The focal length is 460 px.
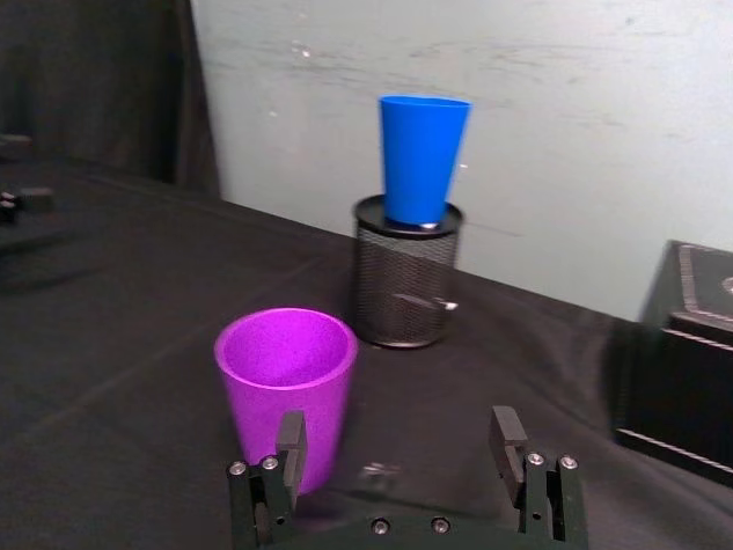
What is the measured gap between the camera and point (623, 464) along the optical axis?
0.860 feet

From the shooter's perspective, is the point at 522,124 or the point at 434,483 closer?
the point at 434,483

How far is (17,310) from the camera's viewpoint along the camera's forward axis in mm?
368

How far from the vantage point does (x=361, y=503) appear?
232mm

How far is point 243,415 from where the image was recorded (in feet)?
0.669

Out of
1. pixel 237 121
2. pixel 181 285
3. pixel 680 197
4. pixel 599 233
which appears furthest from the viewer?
pixel 237 121

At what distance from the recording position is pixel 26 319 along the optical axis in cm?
35.7

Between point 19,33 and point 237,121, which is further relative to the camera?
point 237,121

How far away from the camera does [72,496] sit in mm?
225

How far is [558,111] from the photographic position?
0.621 metres

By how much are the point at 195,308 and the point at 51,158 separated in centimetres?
60.0

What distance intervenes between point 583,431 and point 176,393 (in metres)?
0.260

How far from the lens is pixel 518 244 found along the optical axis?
0.724 m

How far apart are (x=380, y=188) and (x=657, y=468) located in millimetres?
644

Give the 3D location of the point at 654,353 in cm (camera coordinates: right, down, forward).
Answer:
(15.8, 4.3, 24.9)

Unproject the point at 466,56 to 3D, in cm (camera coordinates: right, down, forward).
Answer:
(14.5, -31.9, 66.1)

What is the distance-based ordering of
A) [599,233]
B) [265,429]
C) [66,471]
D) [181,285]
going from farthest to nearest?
[599,233]
[181,285]
[66,471]
[265,429]

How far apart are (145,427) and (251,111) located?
797 millimetres

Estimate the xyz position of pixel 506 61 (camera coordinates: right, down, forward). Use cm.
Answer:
(19.5, -29.8, 63.4)

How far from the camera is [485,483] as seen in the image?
0.808ft

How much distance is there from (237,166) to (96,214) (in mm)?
481

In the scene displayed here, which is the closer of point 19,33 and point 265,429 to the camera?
point 265,429

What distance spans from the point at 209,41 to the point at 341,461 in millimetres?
944
